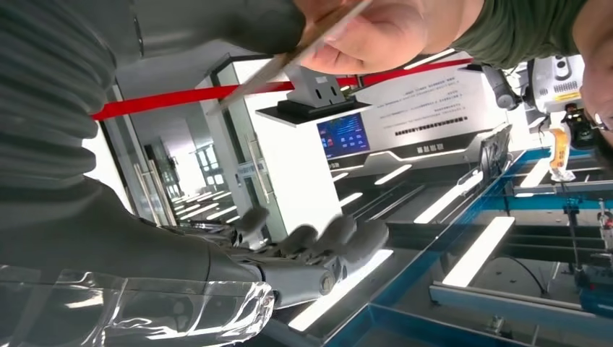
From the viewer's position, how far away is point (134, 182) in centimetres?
295.4

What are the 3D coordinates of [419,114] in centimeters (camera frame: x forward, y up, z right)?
(801.4, 161.8, 292.6)

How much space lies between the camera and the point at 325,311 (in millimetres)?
2845

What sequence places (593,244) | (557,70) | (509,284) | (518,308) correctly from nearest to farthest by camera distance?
(557,70)
(518,308)
(593,244)
(509,284)

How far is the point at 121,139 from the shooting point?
3081mm

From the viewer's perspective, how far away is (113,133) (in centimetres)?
307.3

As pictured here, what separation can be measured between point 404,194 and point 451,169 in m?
1.58

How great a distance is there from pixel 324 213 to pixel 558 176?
2.72m

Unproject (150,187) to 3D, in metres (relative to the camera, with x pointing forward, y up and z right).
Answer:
(2.780, -0.092, -1.390)

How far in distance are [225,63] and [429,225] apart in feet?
10.60

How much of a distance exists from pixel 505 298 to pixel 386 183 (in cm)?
582.6

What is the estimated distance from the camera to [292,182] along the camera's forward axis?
3706 millimetres

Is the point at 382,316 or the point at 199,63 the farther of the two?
the point at 199,63

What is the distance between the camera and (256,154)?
138.33 inches

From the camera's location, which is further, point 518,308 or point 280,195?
point 280,195

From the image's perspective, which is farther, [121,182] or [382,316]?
[121,182]

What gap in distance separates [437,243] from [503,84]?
82.83 inches

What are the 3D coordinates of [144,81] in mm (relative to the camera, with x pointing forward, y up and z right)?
(3328, 1033, -1739)

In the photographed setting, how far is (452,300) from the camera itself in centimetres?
241.8

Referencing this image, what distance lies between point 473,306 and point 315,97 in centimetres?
201.6

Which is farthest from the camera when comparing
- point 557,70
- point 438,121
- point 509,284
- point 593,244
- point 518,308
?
point 438,121

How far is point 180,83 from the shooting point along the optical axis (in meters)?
3.77

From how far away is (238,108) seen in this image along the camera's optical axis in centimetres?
357.8
